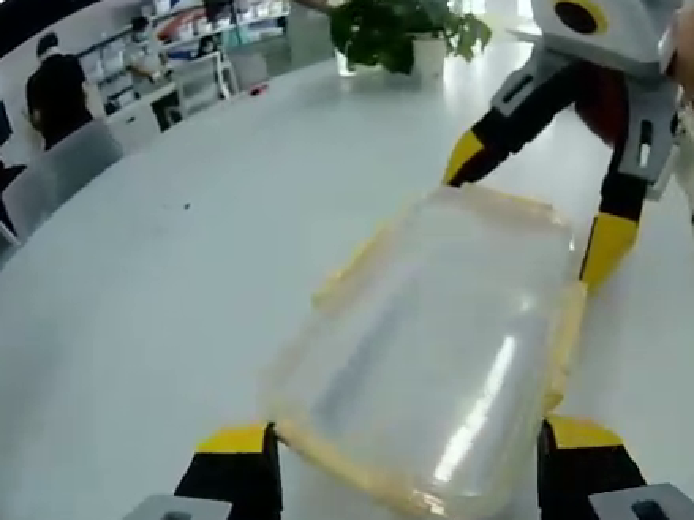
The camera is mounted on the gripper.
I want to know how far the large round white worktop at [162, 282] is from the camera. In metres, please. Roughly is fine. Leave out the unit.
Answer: 0.31
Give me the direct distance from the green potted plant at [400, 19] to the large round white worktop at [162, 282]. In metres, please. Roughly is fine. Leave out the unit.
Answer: 0.62
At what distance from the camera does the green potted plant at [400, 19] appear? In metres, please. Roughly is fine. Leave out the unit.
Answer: 0.54
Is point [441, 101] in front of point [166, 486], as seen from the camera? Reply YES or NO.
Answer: NO
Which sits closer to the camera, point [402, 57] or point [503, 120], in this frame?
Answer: point [503, 120]
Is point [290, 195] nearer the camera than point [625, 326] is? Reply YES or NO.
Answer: NO
